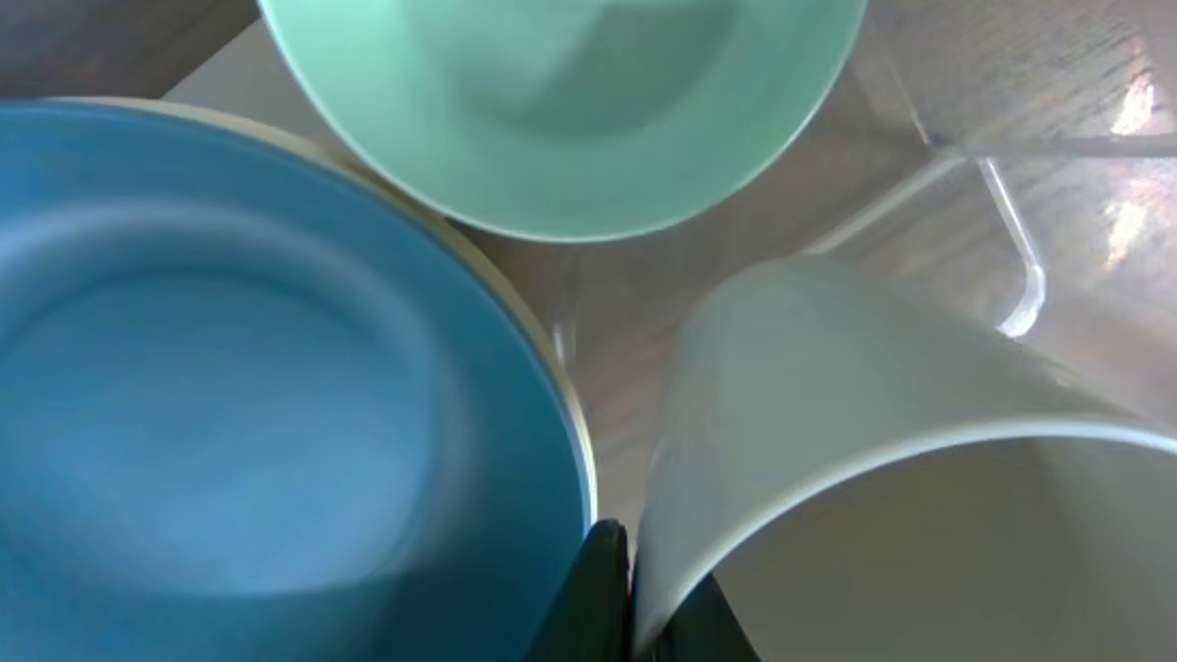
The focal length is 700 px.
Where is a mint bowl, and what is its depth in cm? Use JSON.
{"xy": [561, 50], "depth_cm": 18.6}
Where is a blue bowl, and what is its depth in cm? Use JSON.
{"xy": [218, 394], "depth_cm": 19.7}
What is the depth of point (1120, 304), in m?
0.252
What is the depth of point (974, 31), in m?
0.214
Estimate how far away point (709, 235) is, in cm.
22.4
